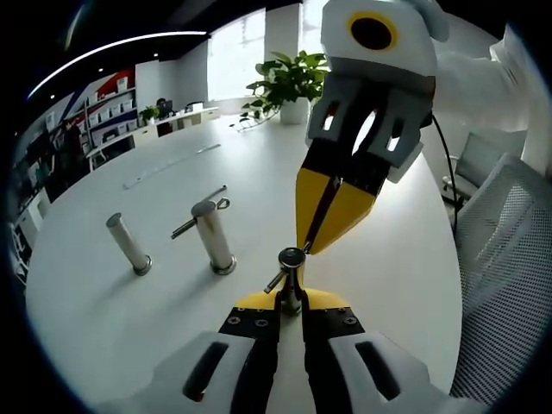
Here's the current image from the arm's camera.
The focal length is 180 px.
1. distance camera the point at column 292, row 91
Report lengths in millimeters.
614 mm.
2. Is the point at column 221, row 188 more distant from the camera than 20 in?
No.
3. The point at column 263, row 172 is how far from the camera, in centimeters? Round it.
32 cm.
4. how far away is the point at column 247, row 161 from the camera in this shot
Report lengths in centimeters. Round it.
36 cm.
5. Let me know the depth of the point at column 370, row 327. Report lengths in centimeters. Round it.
11 cm.
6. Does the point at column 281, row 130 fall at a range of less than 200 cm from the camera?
Yes.
